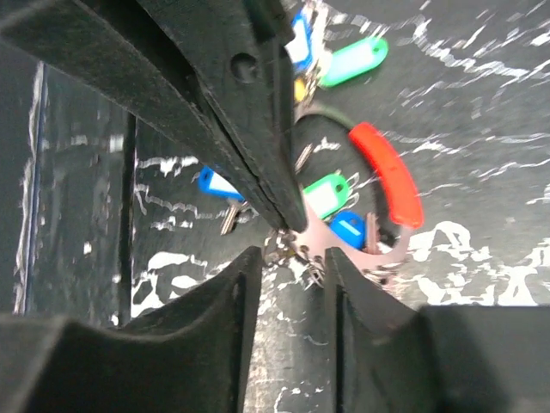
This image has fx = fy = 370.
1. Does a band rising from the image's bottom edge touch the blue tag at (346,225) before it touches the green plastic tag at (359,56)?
yes
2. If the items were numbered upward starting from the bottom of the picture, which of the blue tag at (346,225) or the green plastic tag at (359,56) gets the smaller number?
the blue tag
